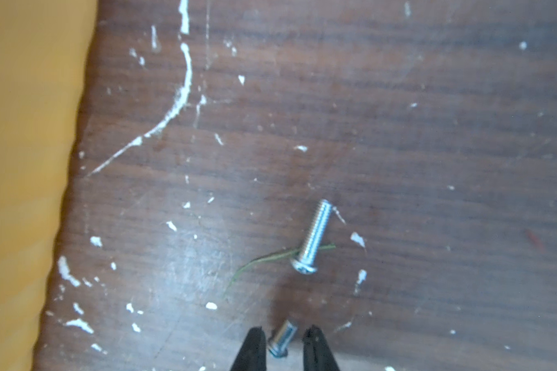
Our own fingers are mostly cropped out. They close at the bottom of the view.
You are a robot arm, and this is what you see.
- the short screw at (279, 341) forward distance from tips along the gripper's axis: 0.006 meters
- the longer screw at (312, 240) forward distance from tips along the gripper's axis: 0.013 meters
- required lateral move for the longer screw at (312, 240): right
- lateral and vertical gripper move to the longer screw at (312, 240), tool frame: right: 0.010 meters and up: 0.034 meters
